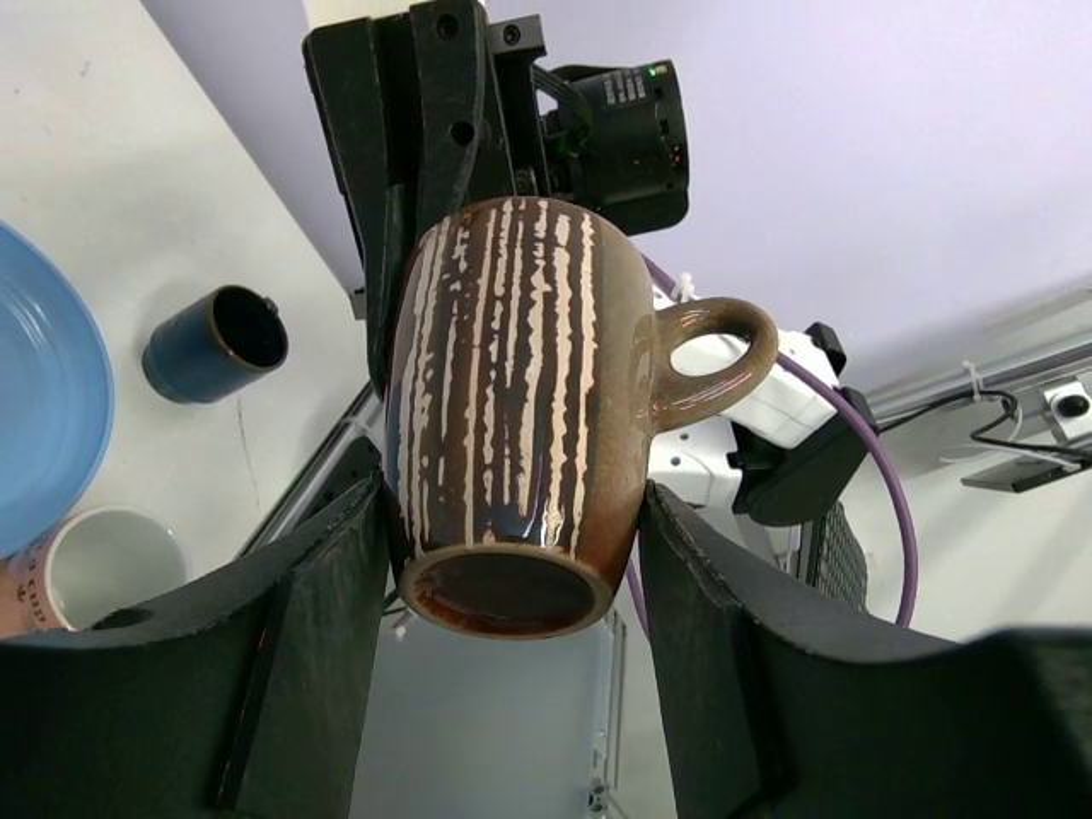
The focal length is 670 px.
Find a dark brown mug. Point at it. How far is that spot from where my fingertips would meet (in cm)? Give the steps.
Where the fingertips would meet: pixel (516, 493), depth ≈ 14.9 cm
Dark brown mug: pixel (536, 384), depth ≈ 12.6 cm
Forward = object depth - fingertip depth = 12.6 - 14.9 = -2.3 cm
Right of the fingertips ≈ 0.5 cm
Down from the fingertips ≈ -2.3 cm
Total distance = √(forward² + right² + down²) = √((-2.3)² + 0.5² + (-2.3)²) = 3.3 cm
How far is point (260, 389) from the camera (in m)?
0.548
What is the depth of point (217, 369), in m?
0.437
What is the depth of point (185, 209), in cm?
54.5
